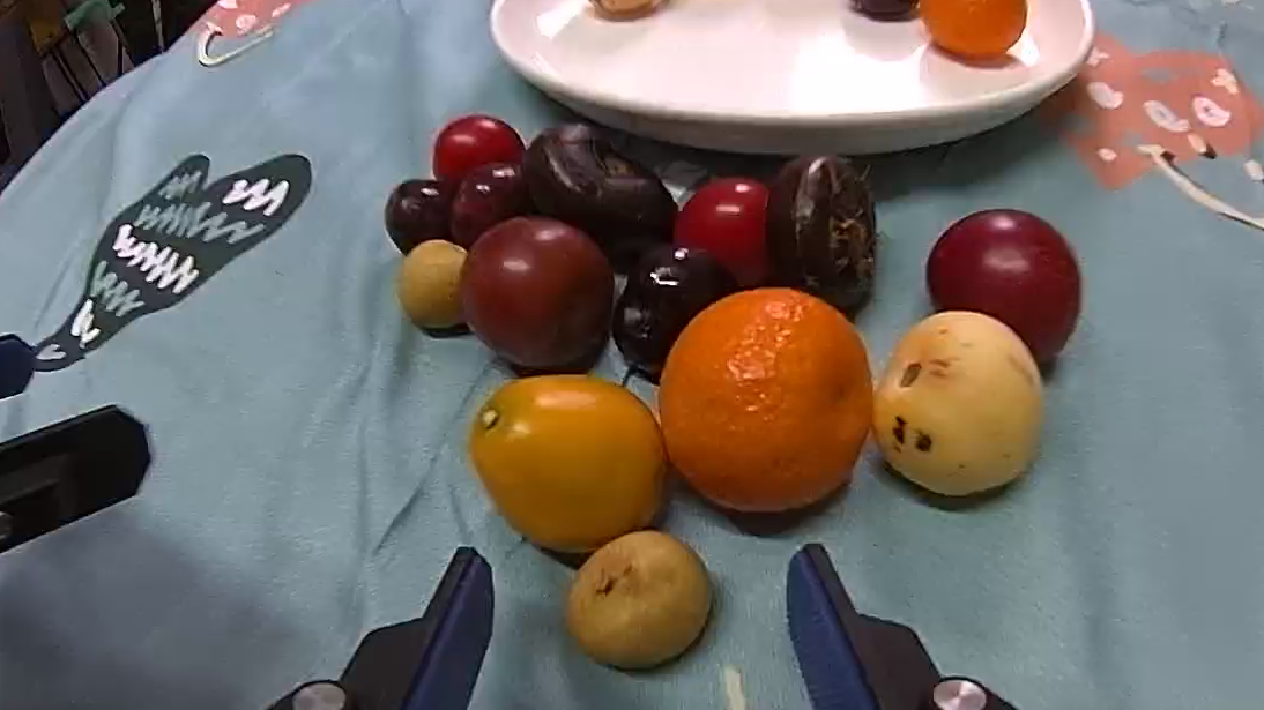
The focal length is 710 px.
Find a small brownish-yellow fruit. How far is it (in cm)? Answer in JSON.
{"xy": [641, 590], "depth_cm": 12.6}
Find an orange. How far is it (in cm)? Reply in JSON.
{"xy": [764, 393], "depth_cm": 13.0}
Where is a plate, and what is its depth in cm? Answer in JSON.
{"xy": [777, 69], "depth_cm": 25.6}
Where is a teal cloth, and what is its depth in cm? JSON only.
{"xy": [1232, 424], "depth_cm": 14.1}
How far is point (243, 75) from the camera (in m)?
0.38
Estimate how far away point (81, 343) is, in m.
0.24
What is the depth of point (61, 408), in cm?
22.2
